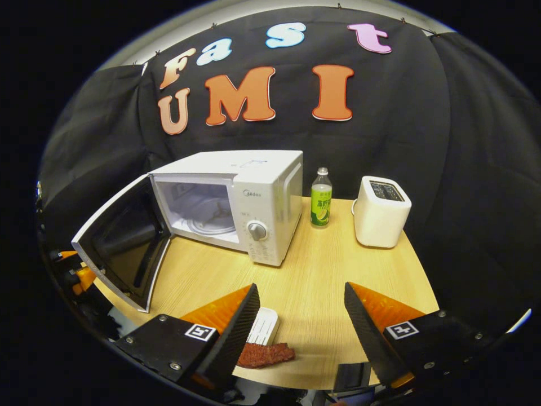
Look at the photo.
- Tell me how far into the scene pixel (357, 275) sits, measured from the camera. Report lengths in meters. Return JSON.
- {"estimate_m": 0.354}
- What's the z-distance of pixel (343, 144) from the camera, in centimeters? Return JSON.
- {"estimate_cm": 63.1}
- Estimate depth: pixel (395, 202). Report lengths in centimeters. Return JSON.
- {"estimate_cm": 36.1}
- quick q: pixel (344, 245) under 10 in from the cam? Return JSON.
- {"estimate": false}
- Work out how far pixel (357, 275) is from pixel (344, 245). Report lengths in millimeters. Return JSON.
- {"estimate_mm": 126}
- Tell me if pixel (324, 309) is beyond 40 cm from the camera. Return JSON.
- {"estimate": false}
